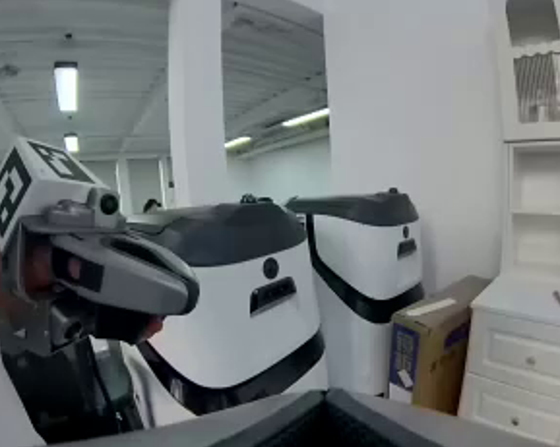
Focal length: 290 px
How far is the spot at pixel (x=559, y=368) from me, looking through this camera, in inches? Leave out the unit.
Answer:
19.8
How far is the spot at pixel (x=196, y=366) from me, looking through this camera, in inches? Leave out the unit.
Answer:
25.4
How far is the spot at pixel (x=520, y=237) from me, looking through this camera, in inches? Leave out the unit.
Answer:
39.9
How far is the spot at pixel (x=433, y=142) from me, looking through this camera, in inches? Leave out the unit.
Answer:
52.8
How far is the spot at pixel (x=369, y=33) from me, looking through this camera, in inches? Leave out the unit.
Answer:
62.0
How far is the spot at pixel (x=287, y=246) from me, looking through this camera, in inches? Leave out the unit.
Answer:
31.1
